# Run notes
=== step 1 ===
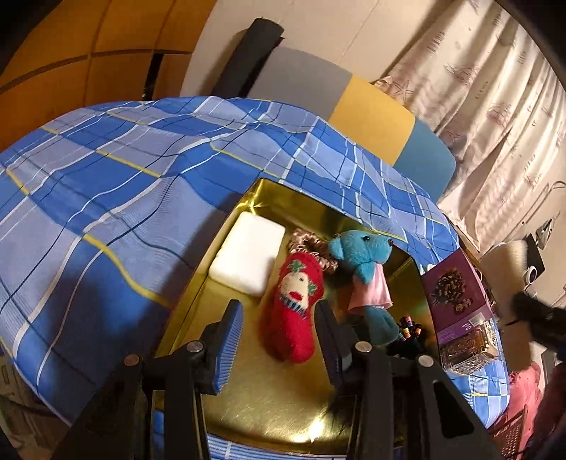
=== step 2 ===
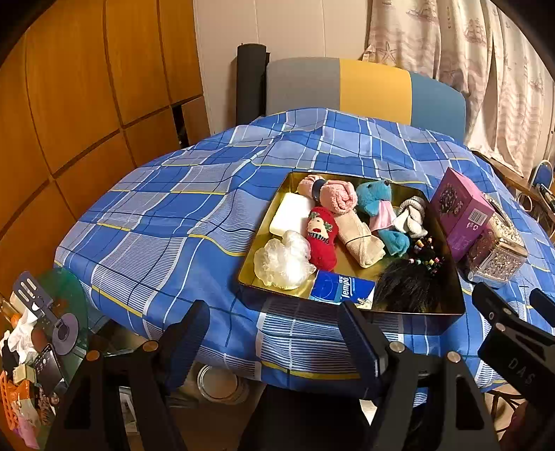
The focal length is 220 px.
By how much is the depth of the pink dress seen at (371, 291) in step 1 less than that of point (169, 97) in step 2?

695 mm

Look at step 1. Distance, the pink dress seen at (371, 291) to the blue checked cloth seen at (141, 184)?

about 324 mm

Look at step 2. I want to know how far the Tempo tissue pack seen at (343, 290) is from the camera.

about 229 mm

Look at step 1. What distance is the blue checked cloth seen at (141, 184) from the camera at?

about 249 mm

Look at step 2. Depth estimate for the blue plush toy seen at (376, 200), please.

about 326 mm

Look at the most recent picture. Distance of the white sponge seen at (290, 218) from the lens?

about 347 mm

